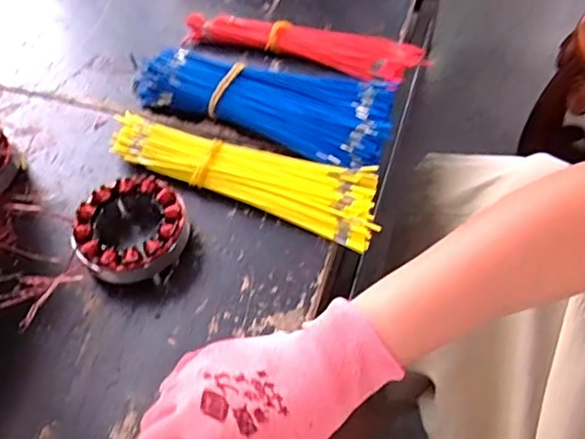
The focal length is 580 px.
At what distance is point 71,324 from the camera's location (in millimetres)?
429

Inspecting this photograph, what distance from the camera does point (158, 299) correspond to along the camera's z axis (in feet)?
1.442

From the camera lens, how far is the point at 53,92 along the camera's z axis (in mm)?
578

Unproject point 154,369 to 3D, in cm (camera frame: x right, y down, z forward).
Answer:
(-9.7, 10.6, 40.5)

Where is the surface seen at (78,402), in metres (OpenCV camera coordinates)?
(-0.147, 0.126, 0.396)

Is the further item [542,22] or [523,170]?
[542,22]

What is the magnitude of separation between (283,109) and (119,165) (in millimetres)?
155

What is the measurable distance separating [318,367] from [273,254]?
0.166 meters

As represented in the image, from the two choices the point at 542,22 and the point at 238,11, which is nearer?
the point at 238,11

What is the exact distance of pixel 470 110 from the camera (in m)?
1.263

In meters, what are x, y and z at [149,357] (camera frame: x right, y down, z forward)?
(-0.102, 0.099, 0.411)

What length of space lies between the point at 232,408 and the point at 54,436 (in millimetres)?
169

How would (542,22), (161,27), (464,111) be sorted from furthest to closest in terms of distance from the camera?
1. (542,22)
2. (464,111)
3. (161,27)

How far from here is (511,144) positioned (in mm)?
1242

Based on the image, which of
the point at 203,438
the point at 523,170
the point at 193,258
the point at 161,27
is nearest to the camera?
the point at 203,438

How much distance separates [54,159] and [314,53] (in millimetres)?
272

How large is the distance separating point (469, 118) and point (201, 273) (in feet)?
3.147

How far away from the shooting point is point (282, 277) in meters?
0.444

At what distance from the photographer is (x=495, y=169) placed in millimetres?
547

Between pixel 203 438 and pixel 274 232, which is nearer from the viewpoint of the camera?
pixel 203 438

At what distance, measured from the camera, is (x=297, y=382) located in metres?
0.298

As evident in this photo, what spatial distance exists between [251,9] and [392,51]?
18.4 cm

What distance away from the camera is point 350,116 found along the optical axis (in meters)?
0.513
